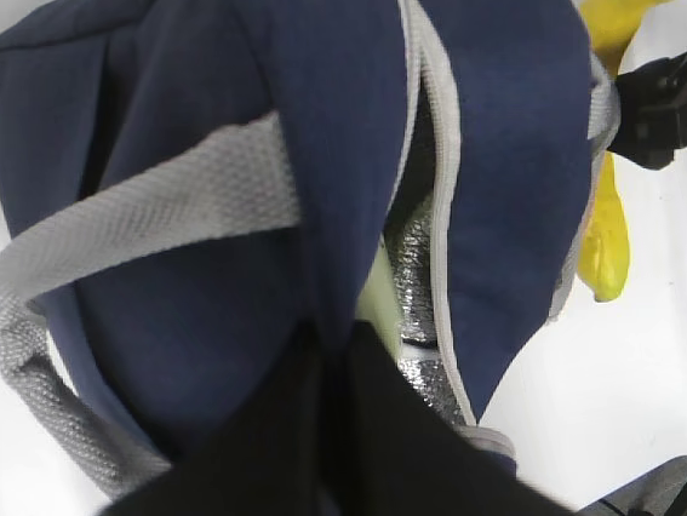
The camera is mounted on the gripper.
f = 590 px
Camera distance of the spot at pixel [74, 509]?
Options: 9 centimetres | 30 centimetres | 16 centimetres | 5 centimetres
Answer: 30 centimetres
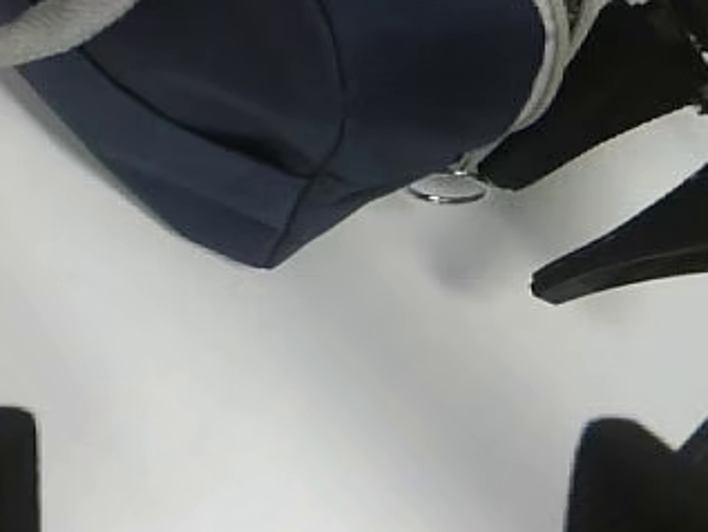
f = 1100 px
Camera distance of the spot at pixel [117, 117]?
Options: 129 centimetres | 31 centimetres | 63 centimetres | 265 centimetres
Answer: 31 centimetres
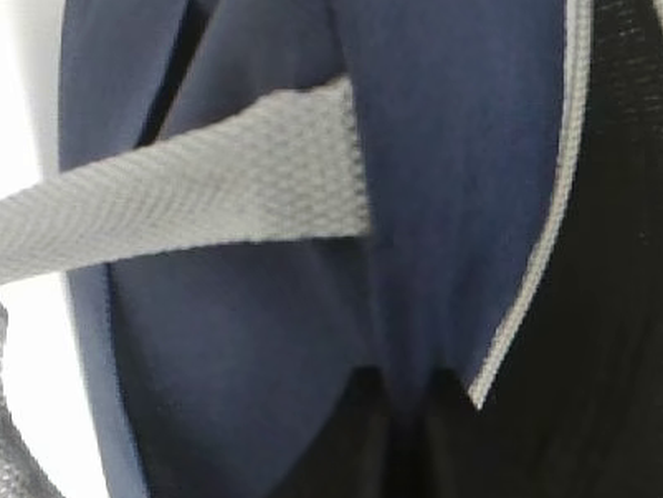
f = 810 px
Camera distance of the spot at pixel [407, 358]?
Options: 17 centimetres | 25 centimetres | 7 centimetres | 11 centimetres
Answer: 11 centimetres
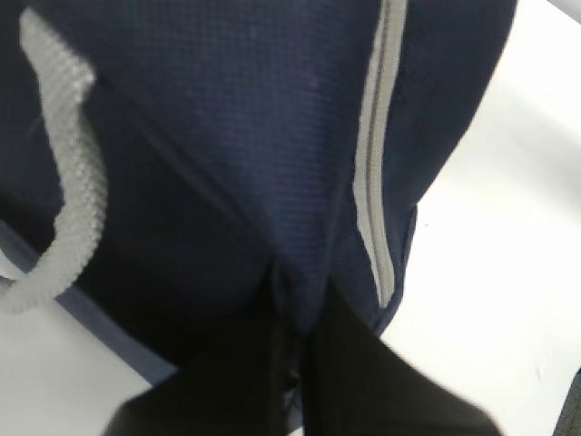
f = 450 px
Camera distance of the spot at pixel [291, 309]?
Options: 6 centimetres | 9 centimetres
Answer: 9 centimetres
